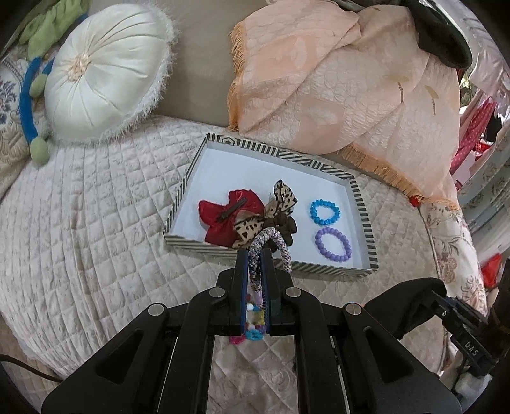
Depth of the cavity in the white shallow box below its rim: 3.2 centimetres
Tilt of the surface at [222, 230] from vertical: 84 deg
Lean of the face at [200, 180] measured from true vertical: 87 deg
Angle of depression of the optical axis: 50 deg
